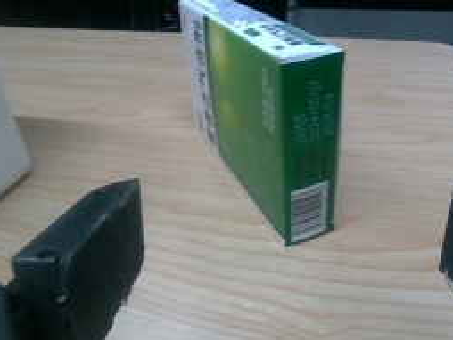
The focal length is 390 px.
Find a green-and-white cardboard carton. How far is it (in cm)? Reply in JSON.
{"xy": [261, 109], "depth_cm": 15.9}
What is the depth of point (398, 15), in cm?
120.6
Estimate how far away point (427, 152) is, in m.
0.251
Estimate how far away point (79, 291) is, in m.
0.067
